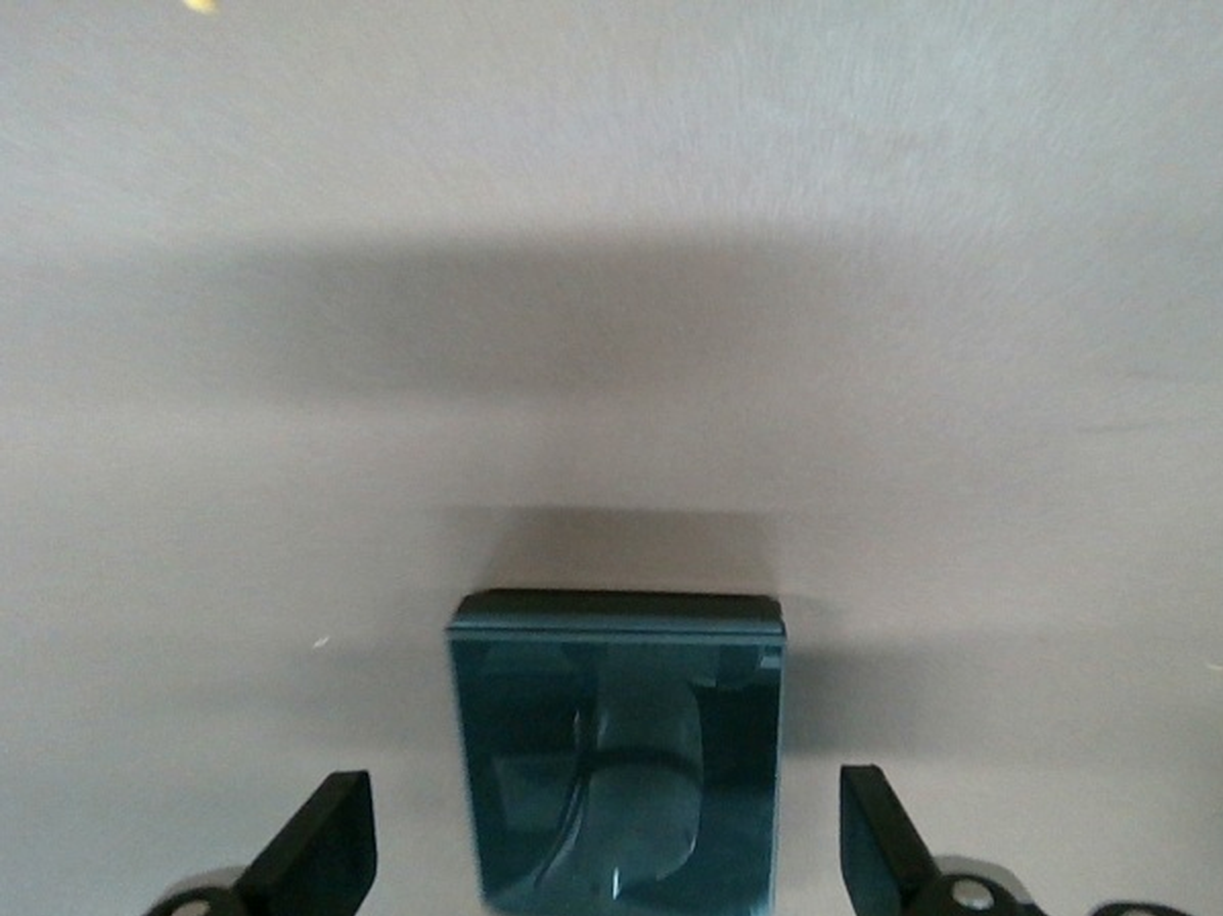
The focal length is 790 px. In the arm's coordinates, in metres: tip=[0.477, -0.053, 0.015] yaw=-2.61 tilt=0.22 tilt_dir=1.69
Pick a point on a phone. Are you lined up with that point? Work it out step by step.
Phone: at (618, 759)
Going straight down, the gripper lands at: (613, 753)
Gap right in the picture: about 0.001 m
Gap up in the picture: about -0.002 m
Picture right, in the arm's axes = (cos(yaw), sin(yaw)) = (cos(-2.61), sin(-2.61)) = (-0.862, -0.507)
Picture up, in the arm's axes = (-sin(yaw), cos(yaw)) = (0.507, -0.862)
Move = gap right * picture right + gap up * picture up = 0.001 * (-0.862, -0.507) + (-0.002) * (0.507, -0.862) = (-0.002, 0.001) m
New position = tip + move = (0.477, -0.053) + (-0.002, 0.001) = (0.475, -0.052) m
Length of the move = sqrt((-0.002)^2 + 0.001^2) = 0.002 m
Lined up (within 0.02 m)? 0.002 < 0.02, so yes
